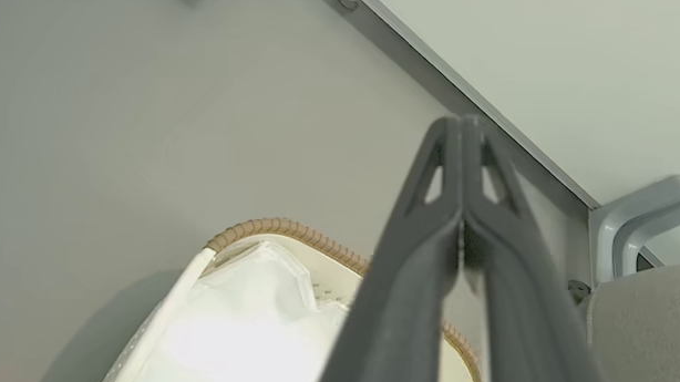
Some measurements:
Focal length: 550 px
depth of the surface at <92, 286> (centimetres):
49.7
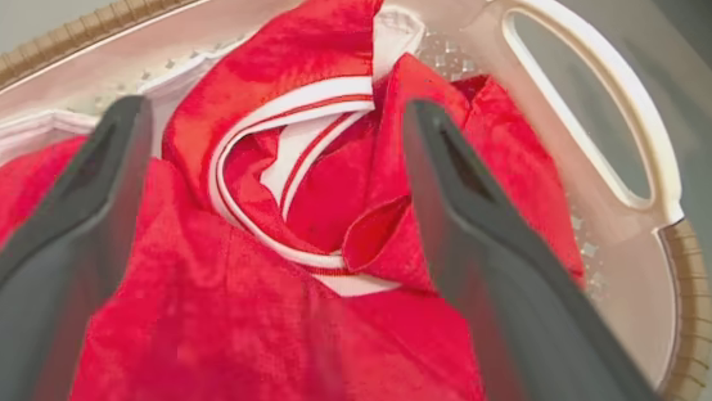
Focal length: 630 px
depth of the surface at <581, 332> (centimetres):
7.3
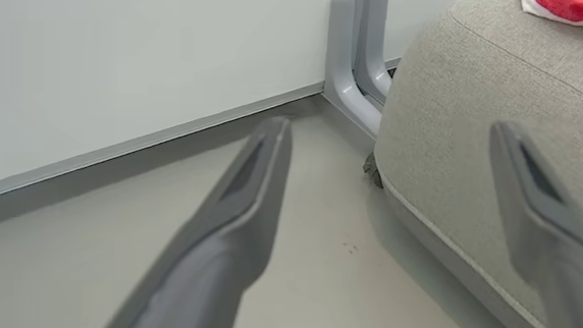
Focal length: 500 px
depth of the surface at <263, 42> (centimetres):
68.7
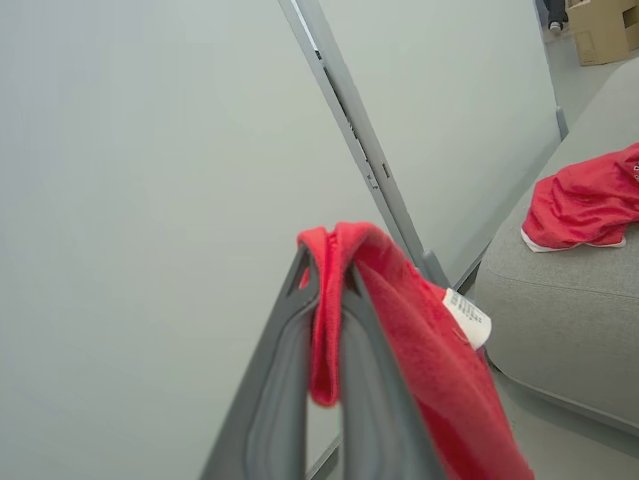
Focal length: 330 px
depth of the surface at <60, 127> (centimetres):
40.2
